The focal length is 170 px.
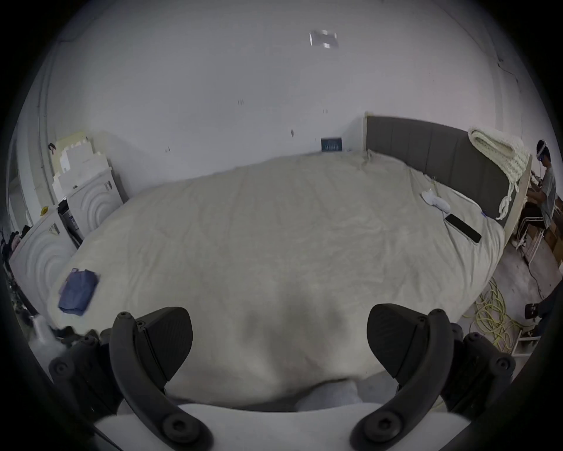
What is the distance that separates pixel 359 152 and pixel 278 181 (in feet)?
2.444

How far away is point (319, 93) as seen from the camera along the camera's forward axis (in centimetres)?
95.4

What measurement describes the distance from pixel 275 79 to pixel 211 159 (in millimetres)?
761

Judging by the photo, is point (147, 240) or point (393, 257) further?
point (147, 240)

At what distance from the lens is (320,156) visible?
1.030 metres

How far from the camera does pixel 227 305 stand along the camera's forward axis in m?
0.273

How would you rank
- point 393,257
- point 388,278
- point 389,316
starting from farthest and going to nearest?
point 393,257 > point 388,278 > point 389,316

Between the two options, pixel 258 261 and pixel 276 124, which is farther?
pixel 276 124

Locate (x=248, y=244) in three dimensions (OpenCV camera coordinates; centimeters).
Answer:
(-8.2, 4.5, 41.0)

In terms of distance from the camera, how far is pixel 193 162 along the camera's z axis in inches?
44.11

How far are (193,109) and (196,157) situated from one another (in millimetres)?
371

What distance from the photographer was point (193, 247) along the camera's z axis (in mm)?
418

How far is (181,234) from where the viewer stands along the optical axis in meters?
0.475

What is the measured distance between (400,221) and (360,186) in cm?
24.3

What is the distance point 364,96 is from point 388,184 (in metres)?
0.961

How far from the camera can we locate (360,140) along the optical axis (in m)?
1.177

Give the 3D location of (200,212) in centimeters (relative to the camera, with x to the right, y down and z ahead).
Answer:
(-30.3, -5.1, 57.8)

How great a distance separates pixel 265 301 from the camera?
0.908 feet

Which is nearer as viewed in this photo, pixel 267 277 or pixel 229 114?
pixel 267 277

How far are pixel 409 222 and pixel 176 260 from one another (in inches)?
25.96

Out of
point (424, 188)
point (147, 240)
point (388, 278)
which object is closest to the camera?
point (388, 278)

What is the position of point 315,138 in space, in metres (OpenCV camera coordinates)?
(0.260, -0.667, 1.151)

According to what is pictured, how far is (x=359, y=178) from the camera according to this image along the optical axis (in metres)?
0.664
